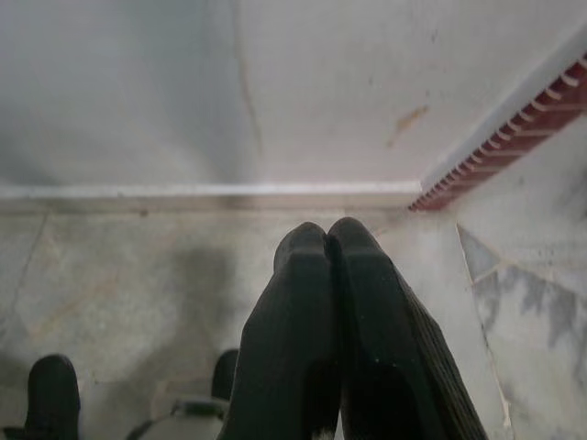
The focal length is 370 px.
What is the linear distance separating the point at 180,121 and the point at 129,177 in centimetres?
19.3

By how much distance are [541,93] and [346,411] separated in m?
0.421

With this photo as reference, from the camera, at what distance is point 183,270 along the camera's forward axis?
0.660 meters

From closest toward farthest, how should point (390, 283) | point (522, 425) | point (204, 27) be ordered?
point (390, 283), point (204, 27), point (522, 425)

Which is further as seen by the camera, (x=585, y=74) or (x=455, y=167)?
(x=455, y=167)

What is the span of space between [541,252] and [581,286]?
9.1 cm

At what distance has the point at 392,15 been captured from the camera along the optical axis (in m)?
0.287

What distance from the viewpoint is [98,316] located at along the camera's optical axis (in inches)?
24.93

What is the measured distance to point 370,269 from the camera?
7.0cm

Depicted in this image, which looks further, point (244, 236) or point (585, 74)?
point (244, 236)

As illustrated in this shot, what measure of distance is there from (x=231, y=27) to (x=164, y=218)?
0.457 metres

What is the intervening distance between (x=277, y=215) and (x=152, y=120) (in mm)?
322

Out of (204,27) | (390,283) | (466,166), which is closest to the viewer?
(390,283)

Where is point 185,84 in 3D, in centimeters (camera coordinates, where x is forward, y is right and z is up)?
(35.8, -10.3, 12.7)

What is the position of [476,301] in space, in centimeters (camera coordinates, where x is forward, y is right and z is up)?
(68.5, 34.0, -15.7)

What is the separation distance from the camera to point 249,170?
0.555 metres

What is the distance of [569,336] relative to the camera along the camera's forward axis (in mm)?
677

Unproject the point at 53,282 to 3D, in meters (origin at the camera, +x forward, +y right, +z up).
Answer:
(0.643, -0.415, -0.115)

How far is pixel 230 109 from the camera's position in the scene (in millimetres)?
401

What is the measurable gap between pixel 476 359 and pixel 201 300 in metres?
0.498

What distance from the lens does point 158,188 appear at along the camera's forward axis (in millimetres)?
610

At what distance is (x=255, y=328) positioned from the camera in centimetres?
6.2

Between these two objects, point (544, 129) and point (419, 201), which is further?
point (419, 201)
